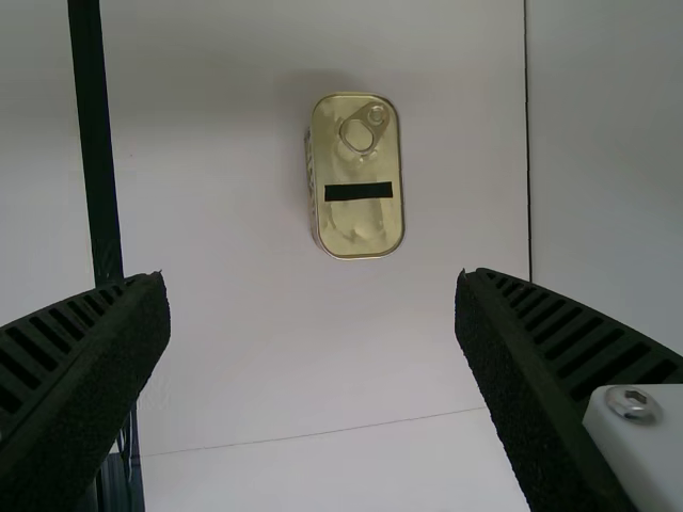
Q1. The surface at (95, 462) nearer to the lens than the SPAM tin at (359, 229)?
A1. Yes

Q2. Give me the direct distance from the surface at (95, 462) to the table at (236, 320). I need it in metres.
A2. 0.216 m

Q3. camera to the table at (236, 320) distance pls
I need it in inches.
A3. 11.5 in

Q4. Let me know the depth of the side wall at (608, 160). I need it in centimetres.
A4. 26.0 cm

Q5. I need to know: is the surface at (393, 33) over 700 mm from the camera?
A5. No

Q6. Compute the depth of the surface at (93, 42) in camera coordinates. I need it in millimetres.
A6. 266 mm

